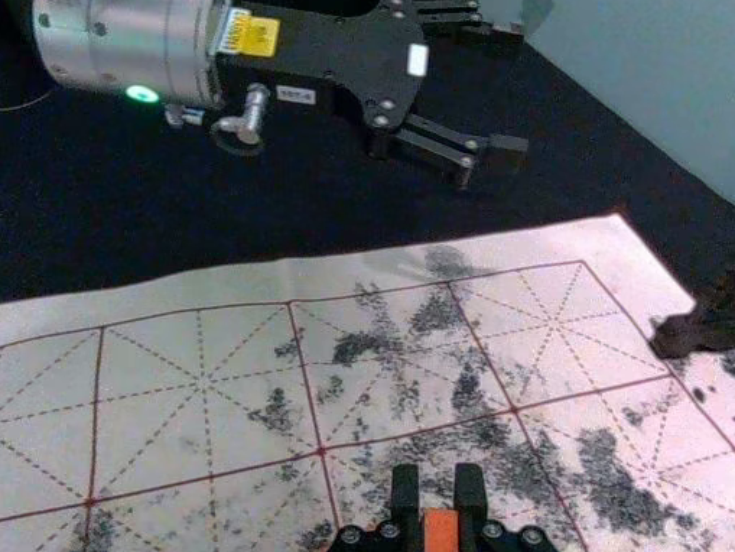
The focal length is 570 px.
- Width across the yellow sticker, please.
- 21 millimetres.
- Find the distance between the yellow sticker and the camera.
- 262 millimetres.
